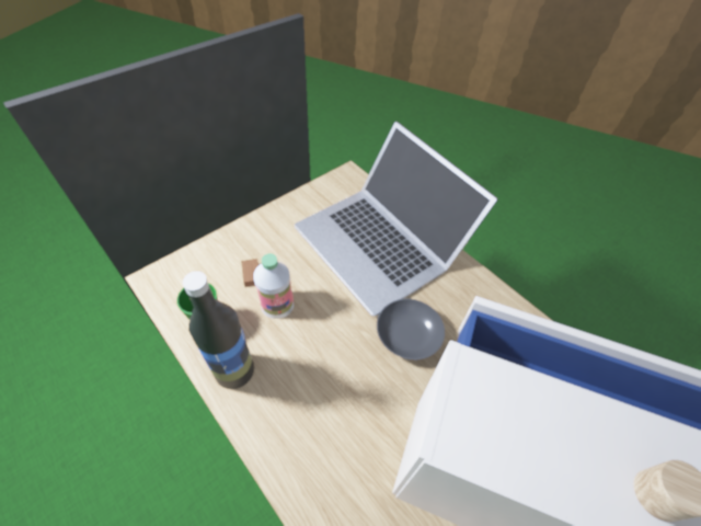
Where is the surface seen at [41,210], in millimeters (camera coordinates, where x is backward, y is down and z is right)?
(-2226, -277, -1650)

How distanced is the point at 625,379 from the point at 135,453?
5.215 ft

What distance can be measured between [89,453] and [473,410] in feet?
5.174

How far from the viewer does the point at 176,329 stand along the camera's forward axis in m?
0.852

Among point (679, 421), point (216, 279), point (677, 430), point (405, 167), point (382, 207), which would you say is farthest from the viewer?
point (382, 207)

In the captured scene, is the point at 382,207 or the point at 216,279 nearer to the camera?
the point at 216,279

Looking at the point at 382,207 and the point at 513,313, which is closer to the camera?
the point at 513,313

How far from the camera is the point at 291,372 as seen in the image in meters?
0.807

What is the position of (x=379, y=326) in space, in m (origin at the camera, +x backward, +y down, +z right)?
(-0.848, 0.128, 0.059)

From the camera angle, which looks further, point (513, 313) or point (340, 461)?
point (340, 461)

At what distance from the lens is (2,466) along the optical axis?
1.484m

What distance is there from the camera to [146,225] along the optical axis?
1137 millimetres

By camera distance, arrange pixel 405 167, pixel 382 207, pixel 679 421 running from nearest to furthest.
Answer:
pixel 679 421 < pixel 405 167 < pixel 382 207

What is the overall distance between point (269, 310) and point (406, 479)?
416mm

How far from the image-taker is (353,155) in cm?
261.8

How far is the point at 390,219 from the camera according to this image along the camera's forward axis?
1.046m

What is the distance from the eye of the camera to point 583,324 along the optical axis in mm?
1938

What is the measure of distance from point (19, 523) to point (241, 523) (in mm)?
731

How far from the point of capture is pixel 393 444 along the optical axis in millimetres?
734

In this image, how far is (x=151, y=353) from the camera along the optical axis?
176.5cm

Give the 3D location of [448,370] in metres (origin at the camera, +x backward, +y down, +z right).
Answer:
(-0.548, 0.142, 0.129)

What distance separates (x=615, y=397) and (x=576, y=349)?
0.417ft

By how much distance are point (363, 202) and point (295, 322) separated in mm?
379
